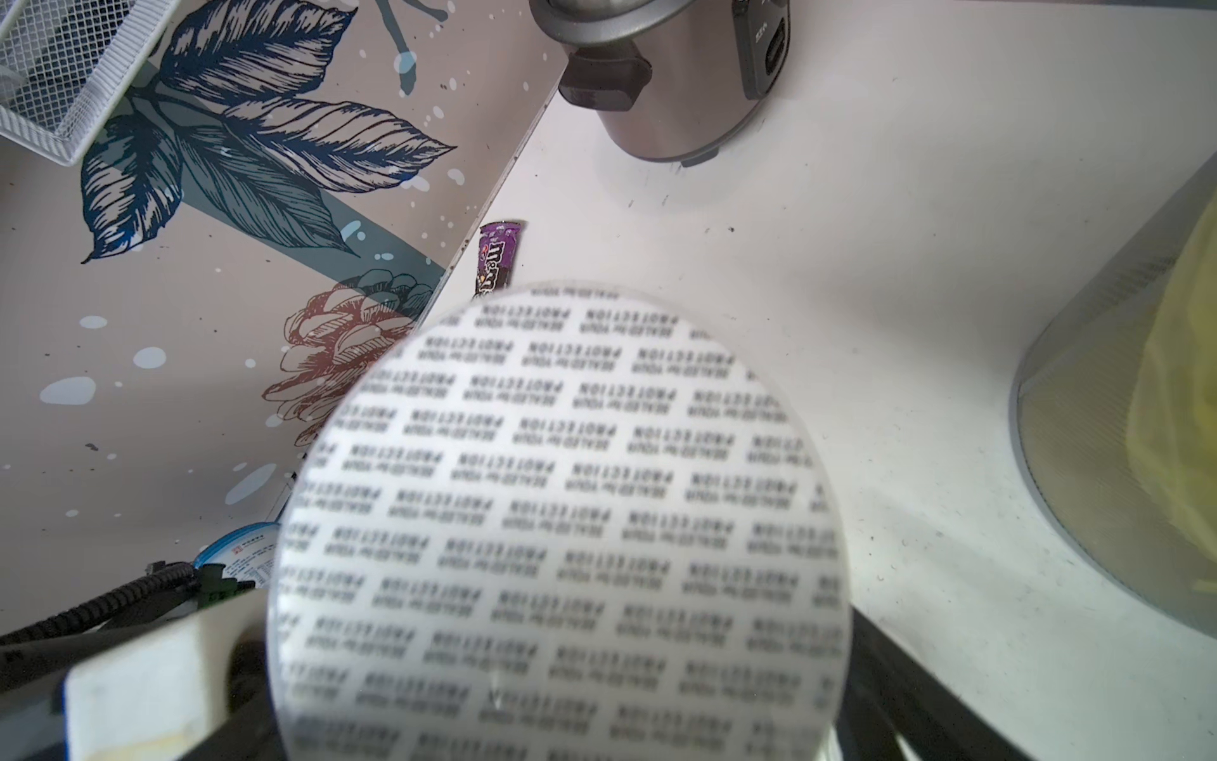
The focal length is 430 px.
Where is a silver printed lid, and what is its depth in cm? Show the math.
Position in the image: (560, 577)
Endpoints: (284, 522), (838, 522)
Size in the image = 838 − 284 = 554 px
True size ≈ 8.2 cm
Distance = focal length × true size ÷ size in the image = 430 × 8.2 ÷ 554 = 6.4 cm
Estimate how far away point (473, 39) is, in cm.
54.5
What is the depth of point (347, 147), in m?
0.492
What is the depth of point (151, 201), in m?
0.395
